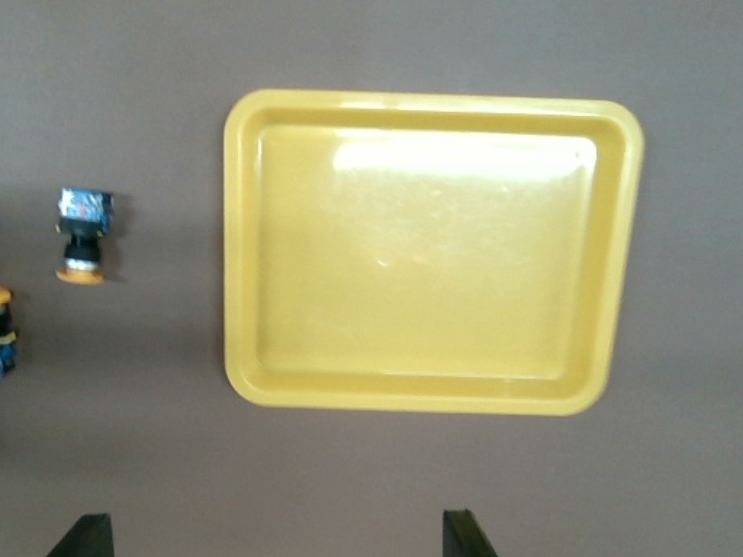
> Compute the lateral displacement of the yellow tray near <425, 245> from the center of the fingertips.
Around 11.0 cm right.
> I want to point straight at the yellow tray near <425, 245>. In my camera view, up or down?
Go up.
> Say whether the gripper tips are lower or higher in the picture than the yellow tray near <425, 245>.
The gripper tips are lower in the picture.
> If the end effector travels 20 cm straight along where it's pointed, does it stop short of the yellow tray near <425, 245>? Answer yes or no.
Yes
